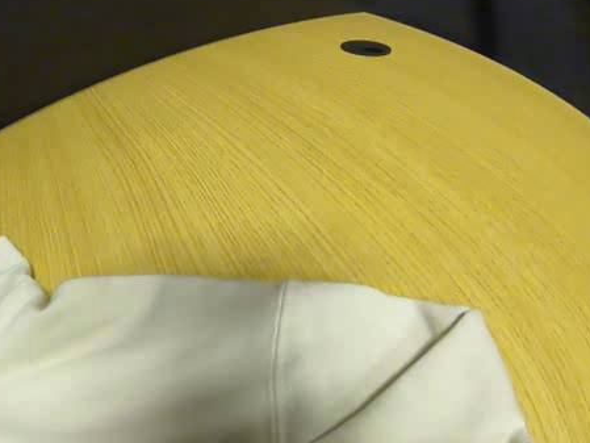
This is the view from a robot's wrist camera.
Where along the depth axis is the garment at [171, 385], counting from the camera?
about 17.2cm
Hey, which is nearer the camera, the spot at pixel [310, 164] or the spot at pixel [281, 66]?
the spot at pixel [310, 164]
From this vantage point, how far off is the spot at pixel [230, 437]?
about 15.2cm
